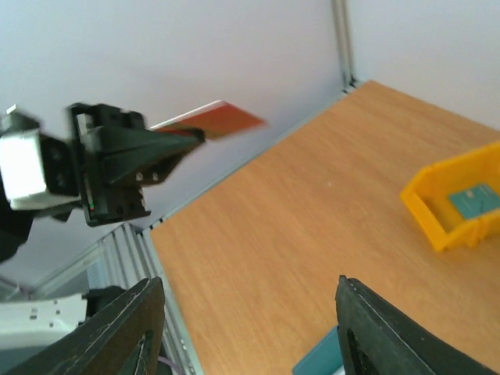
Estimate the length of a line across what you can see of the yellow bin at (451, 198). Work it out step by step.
Real size ≈ 13.7 cm
Opposite edges: (447, 160), (475, 244)
Size in pixels = √((475 − 447)² + (244 − 160)²) = 89 px
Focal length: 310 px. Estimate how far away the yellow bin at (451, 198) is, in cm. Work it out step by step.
Depth = focal length × real size ÷ size in pixels = 310 × 13.7 ÷ 89 = 47.7 cm
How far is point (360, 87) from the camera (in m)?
0.815
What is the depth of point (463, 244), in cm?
48.0
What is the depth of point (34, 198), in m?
0.180
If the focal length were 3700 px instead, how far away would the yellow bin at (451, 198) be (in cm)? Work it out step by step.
Depth = focal length × real size ÷ size in pixels = 3700 × 13.7 ÷ 89 = 569.6 cm
